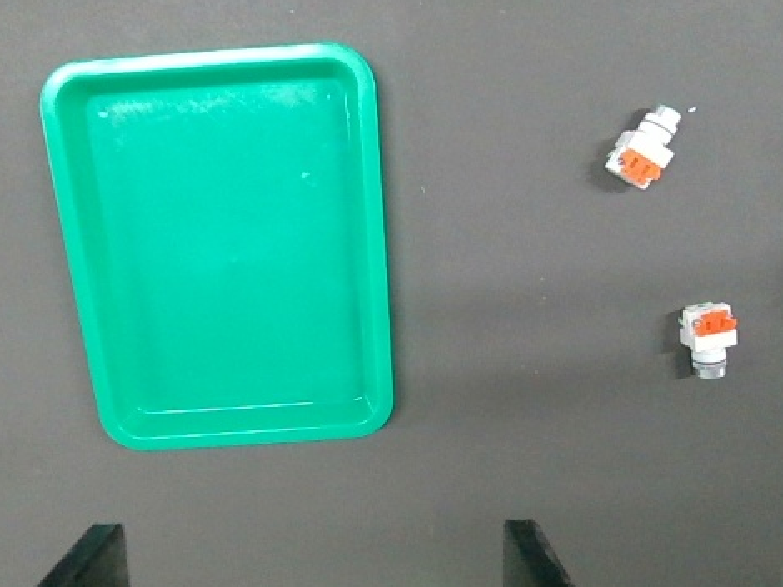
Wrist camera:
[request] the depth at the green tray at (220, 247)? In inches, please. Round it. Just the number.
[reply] 22
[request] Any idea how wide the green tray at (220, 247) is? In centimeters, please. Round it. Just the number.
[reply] 26
